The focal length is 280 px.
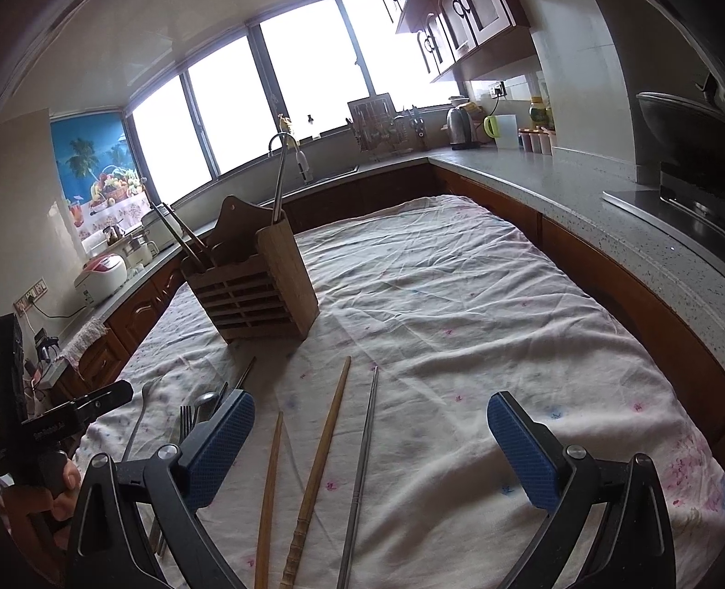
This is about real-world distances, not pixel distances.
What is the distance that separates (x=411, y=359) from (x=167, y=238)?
1980 millimetres

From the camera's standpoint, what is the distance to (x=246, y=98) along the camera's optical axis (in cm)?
163.3

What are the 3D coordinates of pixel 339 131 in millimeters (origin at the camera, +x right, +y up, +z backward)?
(-164, 1115, -1693)

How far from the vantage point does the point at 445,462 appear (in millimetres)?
154

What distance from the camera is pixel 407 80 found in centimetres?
157.1

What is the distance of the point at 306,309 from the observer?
1.140 ft

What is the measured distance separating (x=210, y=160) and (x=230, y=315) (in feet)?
6.996

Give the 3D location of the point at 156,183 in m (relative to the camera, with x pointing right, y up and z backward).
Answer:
(-1.838, 1.020, -1.891)

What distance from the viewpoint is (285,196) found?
4.356 feet

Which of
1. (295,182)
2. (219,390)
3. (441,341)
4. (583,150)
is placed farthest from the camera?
(295,182)

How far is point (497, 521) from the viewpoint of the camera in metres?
0.111

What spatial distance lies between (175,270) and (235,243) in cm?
134.9

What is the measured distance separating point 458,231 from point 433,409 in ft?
1.155

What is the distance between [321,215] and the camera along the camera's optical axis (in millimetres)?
1364

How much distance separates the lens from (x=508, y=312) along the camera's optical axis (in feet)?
0.856

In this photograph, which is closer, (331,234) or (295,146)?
(331,234)

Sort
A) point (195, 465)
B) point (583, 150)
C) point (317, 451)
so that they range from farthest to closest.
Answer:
1. point (583, 150)
2. point (317, 451)
3. point (195, 465)

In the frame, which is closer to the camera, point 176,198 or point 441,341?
point 441,341

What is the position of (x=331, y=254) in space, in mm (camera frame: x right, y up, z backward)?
(-60, 79, -545)

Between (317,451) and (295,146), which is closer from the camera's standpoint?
(317,451)

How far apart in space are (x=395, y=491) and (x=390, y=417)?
63 mm

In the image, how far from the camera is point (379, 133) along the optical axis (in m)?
1.473

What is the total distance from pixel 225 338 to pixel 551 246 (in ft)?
1.831
